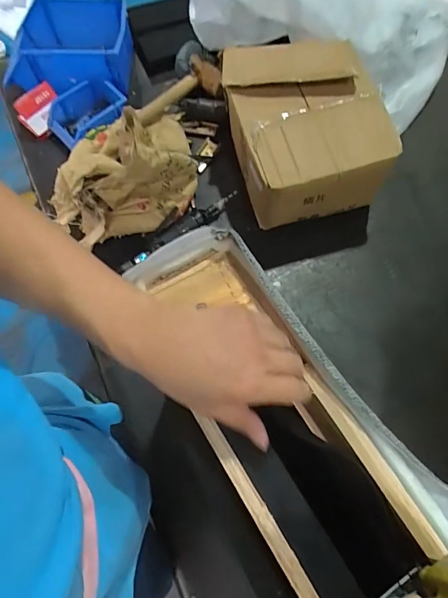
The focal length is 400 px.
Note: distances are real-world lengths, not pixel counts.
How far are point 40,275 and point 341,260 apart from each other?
29.55 inches

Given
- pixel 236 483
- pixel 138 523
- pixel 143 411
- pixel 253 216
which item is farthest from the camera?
pixel 253 216

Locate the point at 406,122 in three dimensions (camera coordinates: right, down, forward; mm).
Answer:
(460, -443, 1019)

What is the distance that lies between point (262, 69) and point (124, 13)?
456mm

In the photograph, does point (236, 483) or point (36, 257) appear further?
point (236, 483)

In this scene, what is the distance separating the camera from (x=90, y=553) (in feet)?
1.142

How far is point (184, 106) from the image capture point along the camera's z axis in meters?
1.025

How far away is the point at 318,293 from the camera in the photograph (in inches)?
35.86

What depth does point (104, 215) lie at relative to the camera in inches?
35.30

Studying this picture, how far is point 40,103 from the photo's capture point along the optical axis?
972mm

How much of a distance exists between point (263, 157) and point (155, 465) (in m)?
0.654

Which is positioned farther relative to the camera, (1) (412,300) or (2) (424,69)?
(2) (424,69)

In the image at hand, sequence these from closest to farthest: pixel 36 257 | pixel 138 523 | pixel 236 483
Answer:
1. pixel 36 257
2. pixel 236 483
3. pixel 138 523

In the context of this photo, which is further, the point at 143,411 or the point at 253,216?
the point at 253,216

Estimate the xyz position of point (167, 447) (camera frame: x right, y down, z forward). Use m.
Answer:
(-0.114, 0.302, 0.822)

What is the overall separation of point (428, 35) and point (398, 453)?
1089mm

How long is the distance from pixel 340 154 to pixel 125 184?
1.384 ft

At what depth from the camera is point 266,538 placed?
331mm

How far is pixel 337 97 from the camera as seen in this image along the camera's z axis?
2.668ft

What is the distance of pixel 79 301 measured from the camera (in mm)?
303

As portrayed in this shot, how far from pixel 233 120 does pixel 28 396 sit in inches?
28.98

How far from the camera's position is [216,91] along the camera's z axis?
1044mm

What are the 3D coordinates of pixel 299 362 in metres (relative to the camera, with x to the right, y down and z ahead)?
(0.064, 0.054, 0.344)
